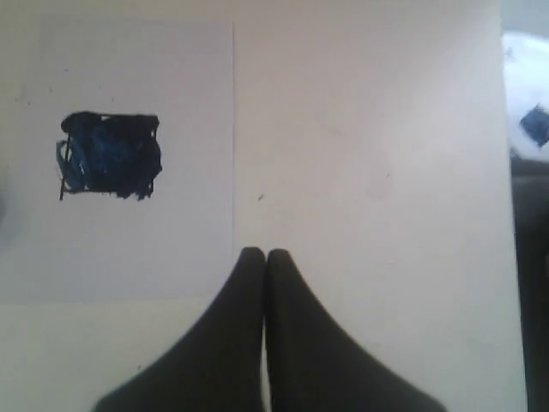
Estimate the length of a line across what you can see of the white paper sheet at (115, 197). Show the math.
Physical span: about 29.1 cm
Endpoints: (115, 299), (117, 20)
Apparent span = sqrt((117 - 115)^2 + (299 - 20)^2) = 279 px
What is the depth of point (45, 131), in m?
0.42
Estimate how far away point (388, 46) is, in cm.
47.6
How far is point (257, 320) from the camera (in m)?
0.08
